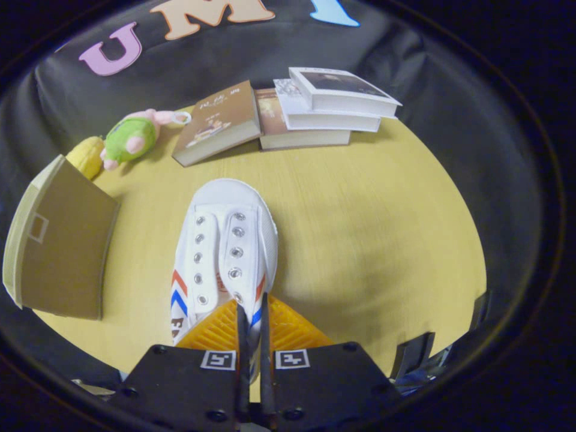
* **the yellow table @ x=377, y=240 z-depth (mm):** 245
* **the brown book @ x=218, y=123 behind the white canvas shoe @ x=225, y=240 (depth) (mm):** 140
* **nearer of the point at x=285, y=335 and the point at x=113, y=242:** point at x=285, y=335
* **the point at x=113, y=329 camera depth (mm):** 166
